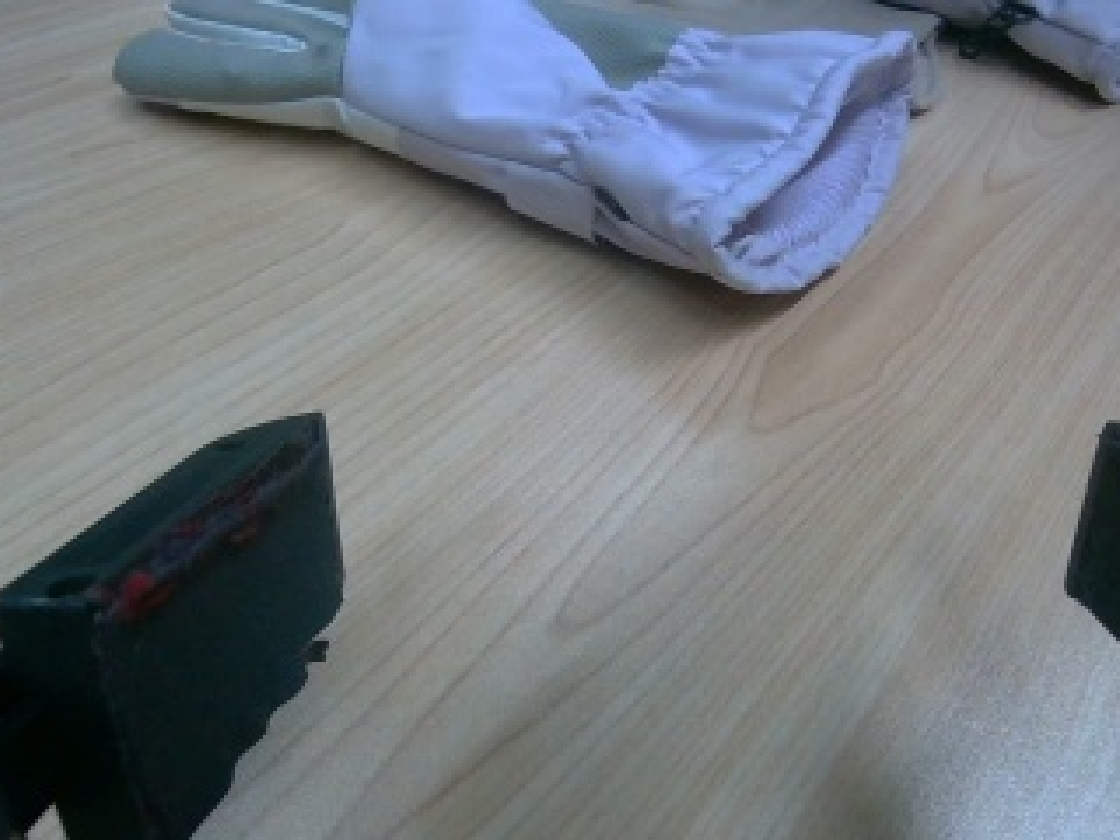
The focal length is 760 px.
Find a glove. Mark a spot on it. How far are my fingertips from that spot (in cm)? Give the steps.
Where the fingertips would meet: pixel (698, 471), depth ~ 11.4 cm
Glove: pixel (698, 145), depth ~ 18.7 cm
Ahead = object depth - fingertip depth = 18.7 - 11.4 = 7.3 cm
Right of the fingertips ~ 0.6 cm
Down from the fingertips ~ -7.5 cm
Straight-line distance = sqrt(ahead**2 + right**2 + down**2) = sqrt(7.3**2 + 0.6**2 + (-7.5)**2) = 10.5 cm
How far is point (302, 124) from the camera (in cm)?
23.2
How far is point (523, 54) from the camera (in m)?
0.200
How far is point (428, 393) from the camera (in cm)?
16.7
